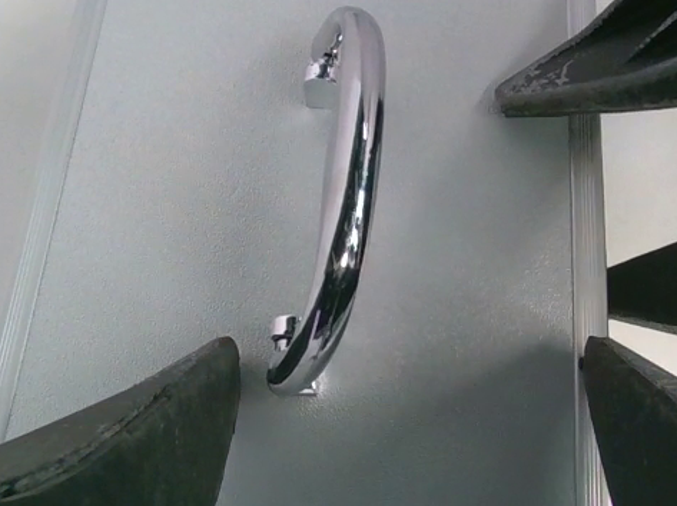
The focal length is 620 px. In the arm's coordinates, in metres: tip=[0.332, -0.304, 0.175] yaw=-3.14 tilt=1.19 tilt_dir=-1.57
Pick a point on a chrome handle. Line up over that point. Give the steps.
Chrome handle: pixel (344, 206)
Where the gripper would land: (412, 358)
Error right in the picture ≈ -0.014 m
Error up in the picture ≈ 0.025 m
Picture right, in the arm's axes = (cos(yaw), sin(yaw)) = (cos(-3.14), sin(-3.14)) = (-1.000, -0.002)
Picture up, in the arm's axes = (-sin(yaw), cos(yaw)) = (0.002, -1.000)
Move = error right × picture right + error up × picture up = -0.014 × (-1.000, -0.002) + 0.025 × (0.002, -1.000) = (0.014, -0.025) m
Goal = tip + move = (0.332, -0.304) + (0.014, -0.025) = (0.346, -0.329) m
Length of the move = √(0.014² + (-0.025)²) = 0.029 m
Already lined up (within 0.02 m)? 0.029 ≥ 0.02, so no
